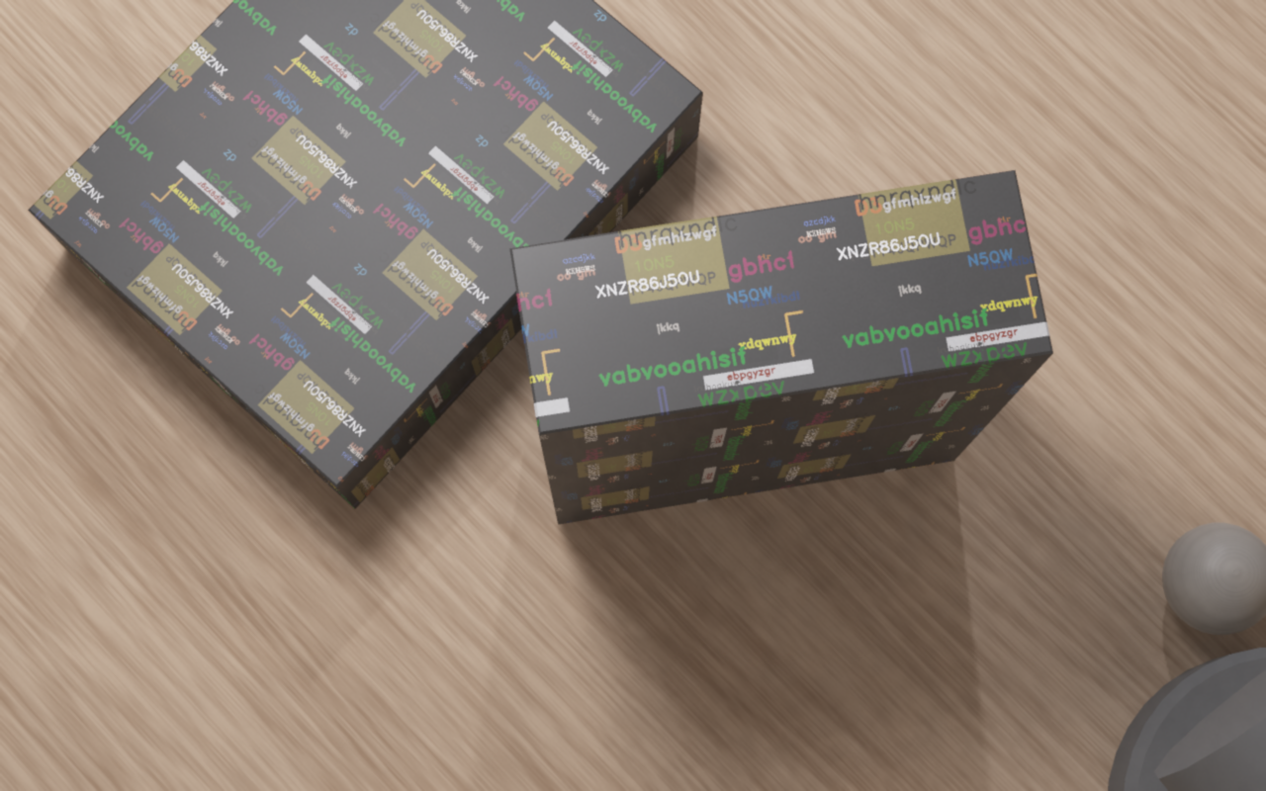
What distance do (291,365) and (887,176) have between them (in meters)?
0.255

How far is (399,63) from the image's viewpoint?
80.3cm

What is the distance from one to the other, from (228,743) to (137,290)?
17.7cm

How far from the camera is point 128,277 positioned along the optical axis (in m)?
0.785

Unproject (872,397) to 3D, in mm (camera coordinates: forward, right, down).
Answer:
(662, 76, 1)

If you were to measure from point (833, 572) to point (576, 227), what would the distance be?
0.555 ft

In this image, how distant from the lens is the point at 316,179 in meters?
0.793

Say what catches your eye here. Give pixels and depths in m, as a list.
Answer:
- ball (1217,578): 0.779 m

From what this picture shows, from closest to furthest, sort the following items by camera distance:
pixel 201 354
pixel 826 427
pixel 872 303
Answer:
pixel 872 303, pixel 826 427, pixel 201 354

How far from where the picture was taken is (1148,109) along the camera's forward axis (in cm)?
85.9

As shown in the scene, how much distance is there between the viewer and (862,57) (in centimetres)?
86.3

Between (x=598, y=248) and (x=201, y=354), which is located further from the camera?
(x=201, y=354)

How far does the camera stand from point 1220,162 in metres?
0.855

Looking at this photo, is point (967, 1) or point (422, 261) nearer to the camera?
point (422, 261)

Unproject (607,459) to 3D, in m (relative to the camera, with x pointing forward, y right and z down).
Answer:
(0.694, -0.008, 0.021)

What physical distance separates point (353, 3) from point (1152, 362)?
346mm

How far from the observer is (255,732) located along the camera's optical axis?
80.7 centimetres

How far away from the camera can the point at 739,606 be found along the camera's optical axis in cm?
81.7
